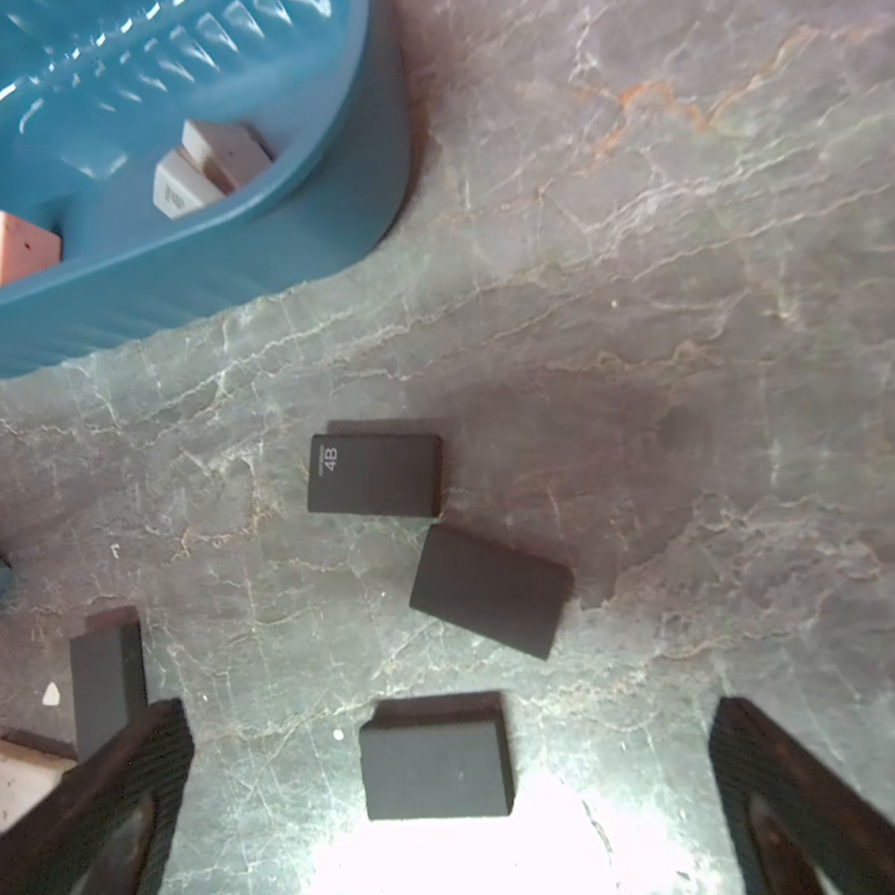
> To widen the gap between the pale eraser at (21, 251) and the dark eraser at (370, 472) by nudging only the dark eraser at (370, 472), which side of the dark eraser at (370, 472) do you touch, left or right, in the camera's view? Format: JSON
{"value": "left"}
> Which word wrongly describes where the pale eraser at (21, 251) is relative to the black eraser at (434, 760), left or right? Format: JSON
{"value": "right"}
